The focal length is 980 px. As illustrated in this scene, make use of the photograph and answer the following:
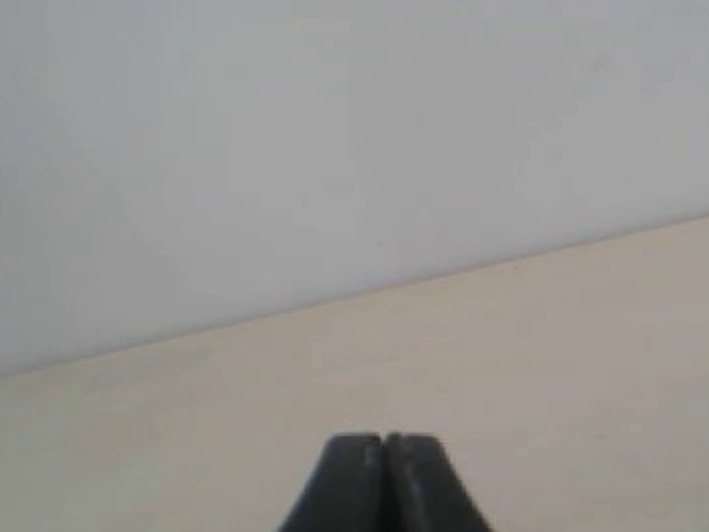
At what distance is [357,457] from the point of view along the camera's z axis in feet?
0.354

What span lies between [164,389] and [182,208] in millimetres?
121

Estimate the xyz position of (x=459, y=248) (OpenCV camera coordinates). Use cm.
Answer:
(7.3, -1.3, 68.5)

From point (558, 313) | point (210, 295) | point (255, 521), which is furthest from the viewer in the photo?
point (210, 295)

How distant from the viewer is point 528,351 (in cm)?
56.8

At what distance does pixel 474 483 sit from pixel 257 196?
0.889ft

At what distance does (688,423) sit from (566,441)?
0.191 feet

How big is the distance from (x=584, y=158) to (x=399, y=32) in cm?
15.3

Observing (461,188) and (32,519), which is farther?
(461,188)

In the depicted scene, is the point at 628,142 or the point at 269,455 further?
the point at 628,142

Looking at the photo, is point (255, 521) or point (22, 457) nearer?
point (255, 521)

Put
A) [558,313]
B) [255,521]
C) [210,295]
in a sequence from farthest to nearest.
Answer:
[210,295] > [558,313] > [255,521]

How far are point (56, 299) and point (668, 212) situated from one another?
43.1 cm

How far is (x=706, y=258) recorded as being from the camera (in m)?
0.615

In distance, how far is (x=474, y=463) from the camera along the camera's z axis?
487 millimetres

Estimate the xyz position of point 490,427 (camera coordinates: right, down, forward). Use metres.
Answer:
(0.071, 0.084, 0.511)

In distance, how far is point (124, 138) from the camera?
0.638 meters

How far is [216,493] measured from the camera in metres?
0.523

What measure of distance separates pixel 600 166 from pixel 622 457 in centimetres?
25.5

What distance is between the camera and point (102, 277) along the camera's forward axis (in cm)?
68.8

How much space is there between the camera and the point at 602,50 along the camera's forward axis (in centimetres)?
62.0

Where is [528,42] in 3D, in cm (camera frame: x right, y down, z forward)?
(11.0, -14.1, 61.5)

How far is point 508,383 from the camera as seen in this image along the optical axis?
54.4 centimetres
